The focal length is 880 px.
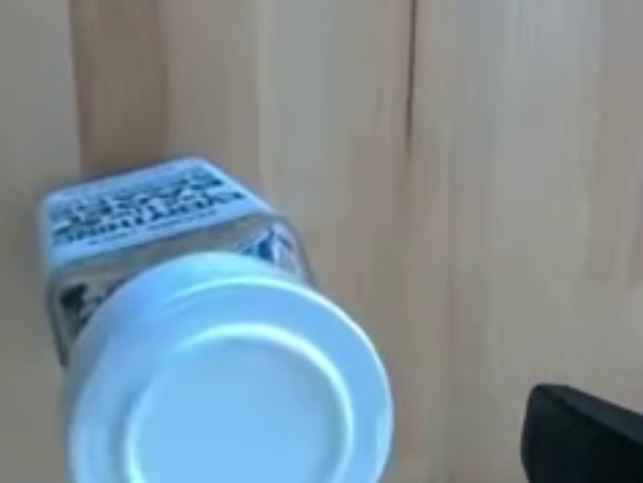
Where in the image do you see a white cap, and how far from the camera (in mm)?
(223, 424), 113 mm

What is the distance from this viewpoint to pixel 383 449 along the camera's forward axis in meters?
0.12

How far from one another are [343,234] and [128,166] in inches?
2.26

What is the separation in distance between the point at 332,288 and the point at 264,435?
117 millimetres

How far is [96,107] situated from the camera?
202 mm

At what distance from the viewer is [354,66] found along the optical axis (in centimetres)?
22.0

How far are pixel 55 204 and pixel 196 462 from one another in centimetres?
9.1

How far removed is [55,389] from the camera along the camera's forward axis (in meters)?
0.21

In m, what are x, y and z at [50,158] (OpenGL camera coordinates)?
(-0.064, 0.020, -0.201)

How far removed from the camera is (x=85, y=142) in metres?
0.20

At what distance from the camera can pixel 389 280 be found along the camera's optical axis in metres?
0.24

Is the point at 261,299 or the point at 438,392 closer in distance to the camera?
the point at 261,299

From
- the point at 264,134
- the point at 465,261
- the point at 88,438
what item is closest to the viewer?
the point at 88,438

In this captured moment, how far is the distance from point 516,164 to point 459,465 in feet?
0.28

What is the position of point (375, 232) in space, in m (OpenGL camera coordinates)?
(0.013, 0.002, -0.231)

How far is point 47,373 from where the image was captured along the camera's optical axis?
0.695 feet

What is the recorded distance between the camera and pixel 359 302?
0.23 meters

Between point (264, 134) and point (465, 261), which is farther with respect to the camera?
point (465, 261)
